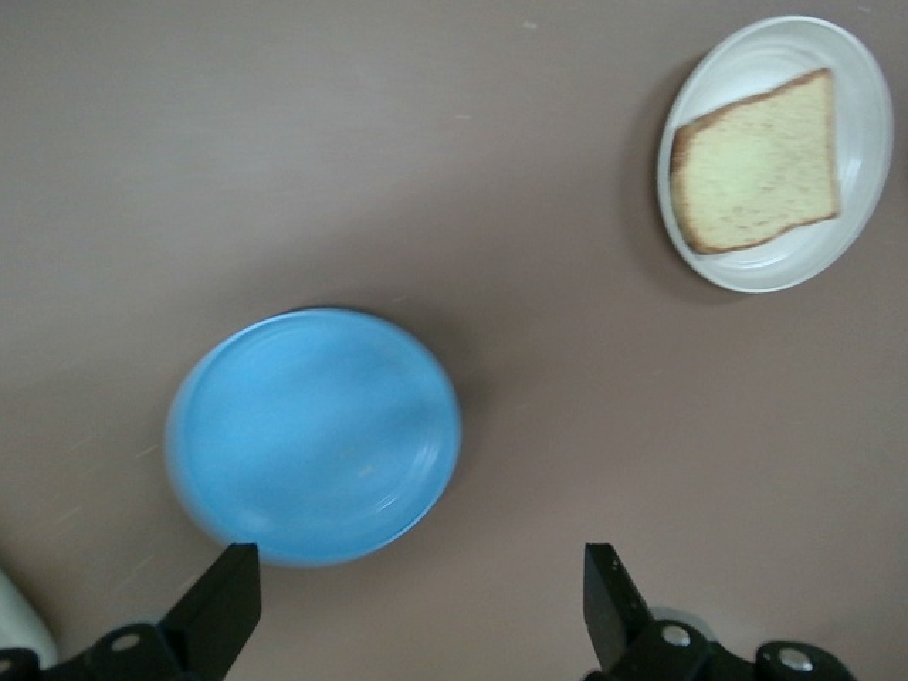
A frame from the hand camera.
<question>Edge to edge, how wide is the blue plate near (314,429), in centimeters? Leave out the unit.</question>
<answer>22.0</answer>
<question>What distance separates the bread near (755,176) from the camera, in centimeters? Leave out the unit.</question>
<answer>42.3</answer>
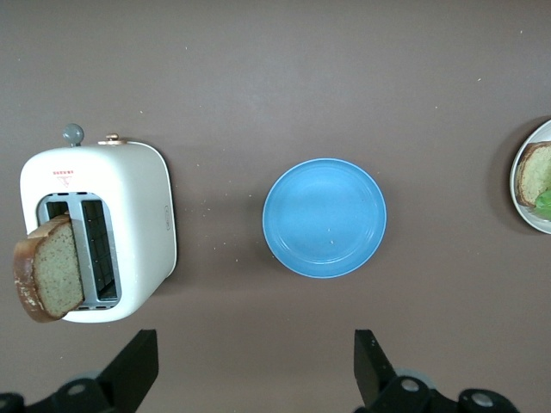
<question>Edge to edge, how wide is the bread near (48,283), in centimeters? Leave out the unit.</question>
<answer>7.2</answer>
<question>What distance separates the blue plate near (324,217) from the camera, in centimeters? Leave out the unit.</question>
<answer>55.1</answer>
